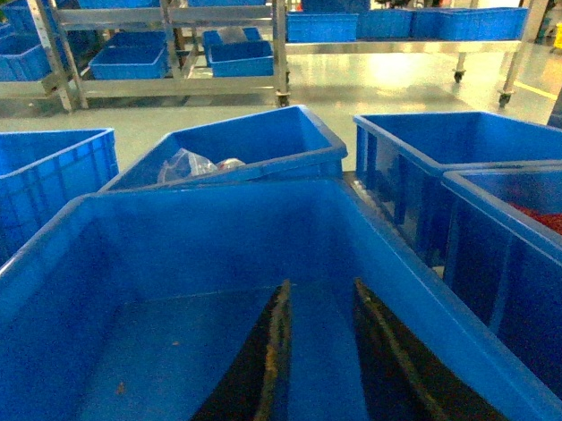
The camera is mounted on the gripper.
1. depth of pixel (114, 369)
Roughly is fine.
38cm
2. Report the depth value at pixel (410, 150). Roughly is fine.
57cm
3. how much farther is pixel (174, 133) compared to pixel (336, 233)
Roughly is fine.
45cm
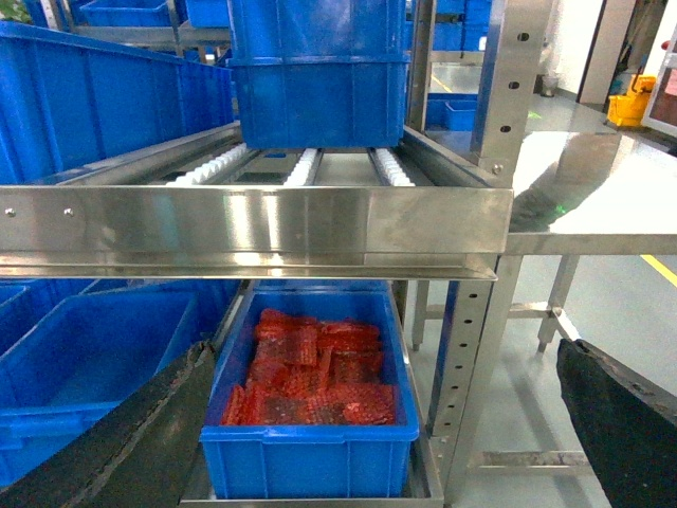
4. depth of pixel (494, 74)
Roughly is fine.
48cm
5. Report the depth value at pixel (500, 171). Roughly is fine.
53cm
6. how much farther is pixel (350, 357) compared to pixel (427, 228)
Roughly is fine.
53cm
